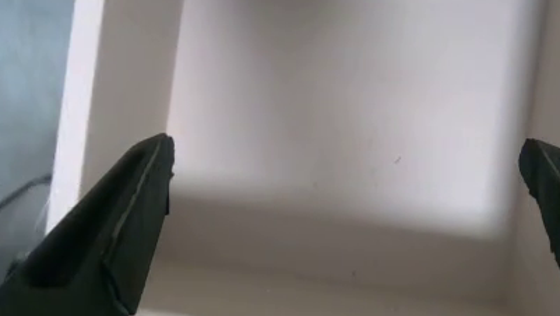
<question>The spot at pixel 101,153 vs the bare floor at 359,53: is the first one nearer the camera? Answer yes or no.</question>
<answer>yes</answer>
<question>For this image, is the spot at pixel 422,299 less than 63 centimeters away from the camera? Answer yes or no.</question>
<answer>yes</answer>
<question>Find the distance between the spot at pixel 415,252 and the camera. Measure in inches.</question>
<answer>15.6 inches</answer>
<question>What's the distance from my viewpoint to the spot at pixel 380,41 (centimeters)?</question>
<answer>40.9 centimeters</answer>
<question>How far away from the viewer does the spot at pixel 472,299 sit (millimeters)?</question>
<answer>385 millimeters</answer>
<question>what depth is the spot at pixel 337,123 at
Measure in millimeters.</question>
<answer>416 millimeters</answer>
